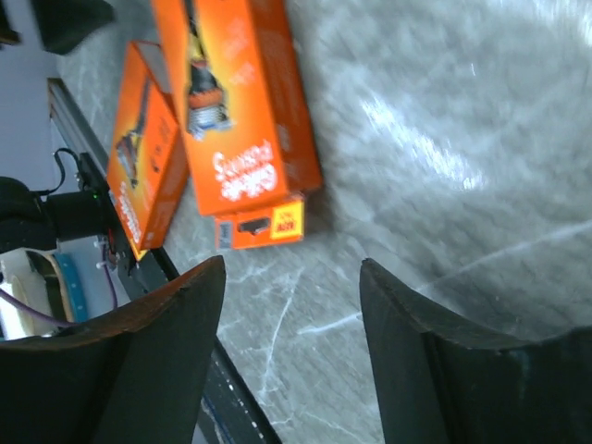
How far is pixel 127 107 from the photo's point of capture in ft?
1.057

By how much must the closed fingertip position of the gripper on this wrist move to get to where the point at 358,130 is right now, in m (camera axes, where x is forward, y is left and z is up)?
(0.026, -0.032, 0.061)

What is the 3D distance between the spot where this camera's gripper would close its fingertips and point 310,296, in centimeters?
8.2

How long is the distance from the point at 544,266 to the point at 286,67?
0.485 ft

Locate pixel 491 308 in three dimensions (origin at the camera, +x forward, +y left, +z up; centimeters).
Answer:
(14.4, -7.5, -3.5)

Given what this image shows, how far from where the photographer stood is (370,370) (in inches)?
7.87

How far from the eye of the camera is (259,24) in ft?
0.596

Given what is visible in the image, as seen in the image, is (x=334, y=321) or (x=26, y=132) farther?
(x=26, y=132)

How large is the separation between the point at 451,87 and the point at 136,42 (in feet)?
0.864

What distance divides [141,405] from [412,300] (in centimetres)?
6.9

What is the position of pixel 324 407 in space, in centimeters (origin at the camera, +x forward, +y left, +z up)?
(23.7, -1.4, -12.3)

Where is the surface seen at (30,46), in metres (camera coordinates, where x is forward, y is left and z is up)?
(0.566, 0.429, 0.273)

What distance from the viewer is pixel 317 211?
206 millimetres

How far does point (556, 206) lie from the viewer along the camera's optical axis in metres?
0.122

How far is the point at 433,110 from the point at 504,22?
37 millimetres

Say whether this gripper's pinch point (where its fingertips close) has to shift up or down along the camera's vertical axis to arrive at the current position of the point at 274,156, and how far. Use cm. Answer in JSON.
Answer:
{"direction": "up", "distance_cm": 5.1}

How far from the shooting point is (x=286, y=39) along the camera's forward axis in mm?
190

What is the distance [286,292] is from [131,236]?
22.6 cm

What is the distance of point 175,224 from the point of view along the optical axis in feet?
1.162

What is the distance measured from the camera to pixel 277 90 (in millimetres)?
184

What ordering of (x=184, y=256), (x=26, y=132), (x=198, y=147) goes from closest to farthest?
(x=198, y=147)
(x=184, y=256)
(x=26, y=132)

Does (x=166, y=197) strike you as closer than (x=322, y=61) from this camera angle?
No

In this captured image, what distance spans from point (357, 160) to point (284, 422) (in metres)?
0.213

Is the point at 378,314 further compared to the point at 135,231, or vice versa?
the point at 135,231

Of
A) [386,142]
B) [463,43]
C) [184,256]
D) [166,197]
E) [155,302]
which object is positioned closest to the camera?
[155,302]

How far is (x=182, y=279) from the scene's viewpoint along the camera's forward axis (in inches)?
4.59

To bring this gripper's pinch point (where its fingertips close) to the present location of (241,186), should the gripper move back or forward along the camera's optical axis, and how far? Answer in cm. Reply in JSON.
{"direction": "forward", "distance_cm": 6.5}
